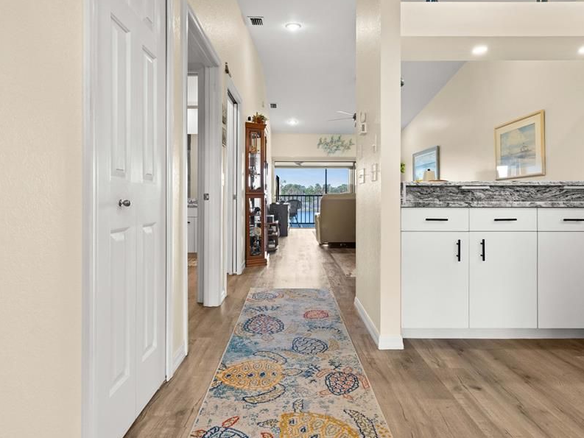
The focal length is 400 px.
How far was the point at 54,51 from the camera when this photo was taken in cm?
103

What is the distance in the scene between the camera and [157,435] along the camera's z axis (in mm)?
1428

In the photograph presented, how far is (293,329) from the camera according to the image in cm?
271

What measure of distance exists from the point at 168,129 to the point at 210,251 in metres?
1.57

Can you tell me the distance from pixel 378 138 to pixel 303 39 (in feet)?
11.5

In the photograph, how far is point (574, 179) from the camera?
385cm

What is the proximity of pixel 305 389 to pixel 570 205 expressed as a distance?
6.72 ft

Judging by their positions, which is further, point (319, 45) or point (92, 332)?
point (319, 45)

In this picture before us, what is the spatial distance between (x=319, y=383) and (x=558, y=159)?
3666 mm

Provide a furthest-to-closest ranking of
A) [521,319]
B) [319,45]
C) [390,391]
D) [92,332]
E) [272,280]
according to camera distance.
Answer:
[319,45], [272,280], [521,319], [390,391], [92,332]

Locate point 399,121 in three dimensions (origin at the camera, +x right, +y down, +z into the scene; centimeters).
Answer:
(65, -59, 241)

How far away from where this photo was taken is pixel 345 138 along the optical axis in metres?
11.6

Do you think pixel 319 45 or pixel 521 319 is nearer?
pixel 521 319

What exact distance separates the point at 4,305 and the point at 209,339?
177 centimetres

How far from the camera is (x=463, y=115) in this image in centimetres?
657

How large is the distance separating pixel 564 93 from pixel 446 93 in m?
3.53

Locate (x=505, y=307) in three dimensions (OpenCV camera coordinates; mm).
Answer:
(1365, 566, 2516)

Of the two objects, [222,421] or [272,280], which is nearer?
[222,421]

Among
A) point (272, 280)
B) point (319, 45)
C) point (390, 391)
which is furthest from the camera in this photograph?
point (319, 45)

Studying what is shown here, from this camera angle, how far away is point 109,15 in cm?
133

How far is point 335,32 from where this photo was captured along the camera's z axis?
5130 mm

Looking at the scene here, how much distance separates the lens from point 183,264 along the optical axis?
222cm

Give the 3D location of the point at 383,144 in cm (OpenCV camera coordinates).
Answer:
(55, -45, 241)
